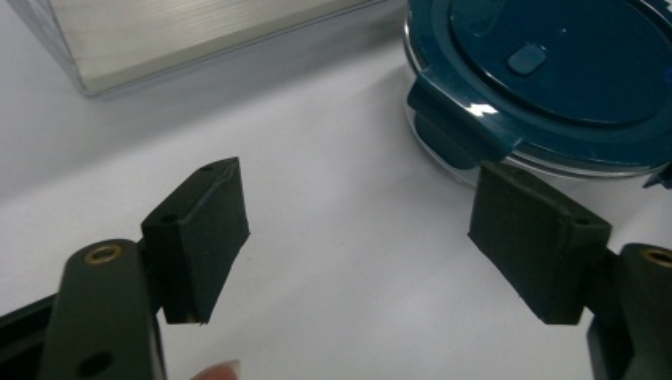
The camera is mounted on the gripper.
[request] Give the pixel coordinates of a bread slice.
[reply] The camera can't see the bread slice from here.
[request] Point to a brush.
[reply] I don't see any brush in this image.
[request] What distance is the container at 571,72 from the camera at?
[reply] 15.1 cm
